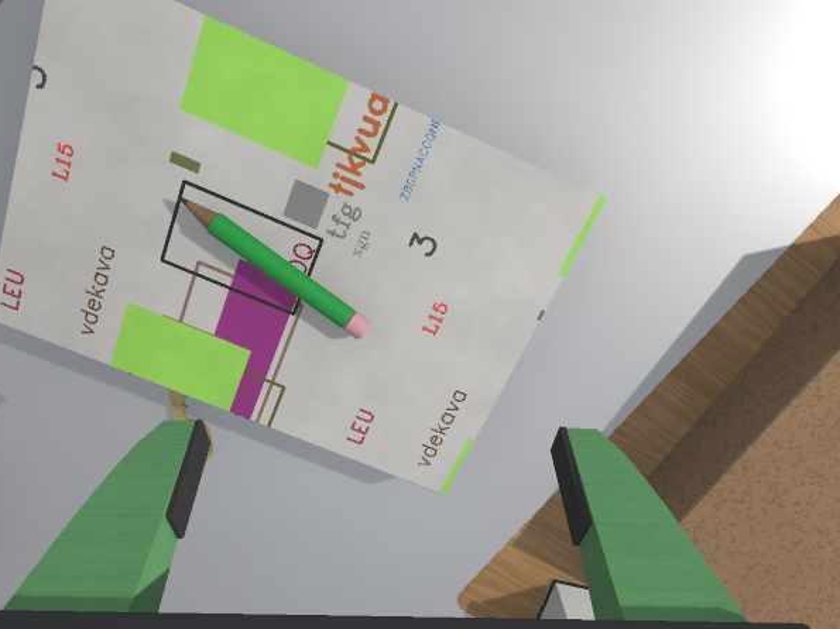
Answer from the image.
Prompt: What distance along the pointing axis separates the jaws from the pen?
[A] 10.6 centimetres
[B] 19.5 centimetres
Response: [A]

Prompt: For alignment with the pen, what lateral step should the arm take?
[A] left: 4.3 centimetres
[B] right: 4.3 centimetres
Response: [A]

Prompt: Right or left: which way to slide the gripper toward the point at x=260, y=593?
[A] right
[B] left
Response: [B]

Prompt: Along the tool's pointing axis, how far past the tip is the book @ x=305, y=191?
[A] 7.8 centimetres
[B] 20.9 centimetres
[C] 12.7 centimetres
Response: [C]

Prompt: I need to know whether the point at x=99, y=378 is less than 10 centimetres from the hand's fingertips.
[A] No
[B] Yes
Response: [A]

